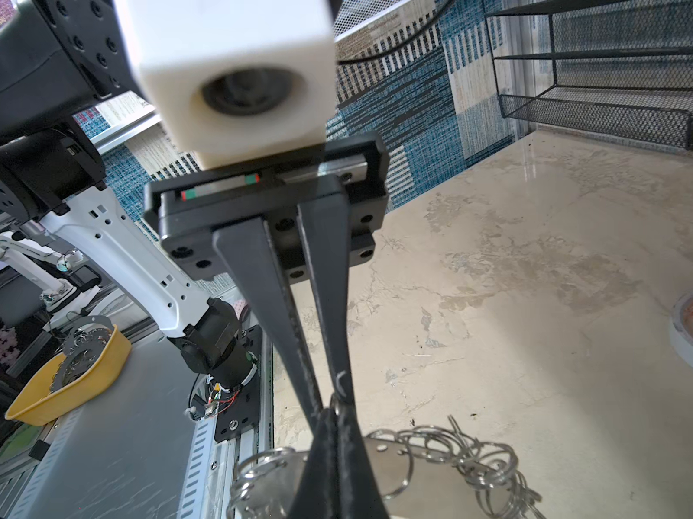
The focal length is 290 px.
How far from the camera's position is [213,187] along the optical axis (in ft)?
0.361

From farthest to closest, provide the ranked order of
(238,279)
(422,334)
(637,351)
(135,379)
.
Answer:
(135,379)
(422,334)
(637,351)
(238,279)

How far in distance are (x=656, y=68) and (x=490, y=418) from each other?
1.822 feet

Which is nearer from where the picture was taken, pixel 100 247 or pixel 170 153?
pixel 100 247

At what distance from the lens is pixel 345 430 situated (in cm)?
8.0

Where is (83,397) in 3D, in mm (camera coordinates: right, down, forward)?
(-581, 286, 628)

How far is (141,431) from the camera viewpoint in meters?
0.507

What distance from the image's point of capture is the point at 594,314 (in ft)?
1.124

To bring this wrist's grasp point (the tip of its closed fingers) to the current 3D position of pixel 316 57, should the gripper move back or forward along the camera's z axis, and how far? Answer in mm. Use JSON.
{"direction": "back", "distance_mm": 48}

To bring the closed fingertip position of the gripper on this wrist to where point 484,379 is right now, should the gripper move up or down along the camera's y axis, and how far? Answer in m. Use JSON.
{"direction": "down", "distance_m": 0.079}

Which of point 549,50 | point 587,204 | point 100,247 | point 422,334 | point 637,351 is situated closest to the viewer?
point 637,351

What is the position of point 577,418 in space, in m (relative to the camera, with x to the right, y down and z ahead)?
(0.214, 0.138, 0.281)

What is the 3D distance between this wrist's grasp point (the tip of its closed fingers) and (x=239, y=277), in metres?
0.056

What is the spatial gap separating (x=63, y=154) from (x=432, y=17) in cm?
66.5

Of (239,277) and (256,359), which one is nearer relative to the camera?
(239,277)

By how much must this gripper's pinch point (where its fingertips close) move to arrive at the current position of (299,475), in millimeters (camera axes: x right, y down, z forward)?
(-13, 24, 12)

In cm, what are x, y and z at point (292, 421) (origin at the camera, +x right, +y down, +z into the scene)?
(-7.6, 20.9, 40.4)

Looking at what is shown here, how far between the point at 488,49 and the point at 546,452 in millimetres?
718

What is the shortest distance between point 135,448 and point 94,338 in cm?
37.6

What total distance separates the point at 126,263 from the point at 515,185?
0.650 metres

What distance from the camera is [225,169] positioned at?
0.376ft

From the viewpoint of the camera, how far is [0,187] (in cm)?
26.1

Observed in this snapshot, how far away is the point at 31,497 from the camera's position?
501 millimetres

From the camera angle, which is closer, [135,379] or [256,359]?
[256,359]

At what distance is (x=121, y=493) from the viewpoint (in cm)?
43.0

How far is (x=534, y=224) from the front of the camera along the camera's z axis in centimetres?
47.9

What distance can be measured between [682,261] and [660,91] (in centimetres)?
28.9
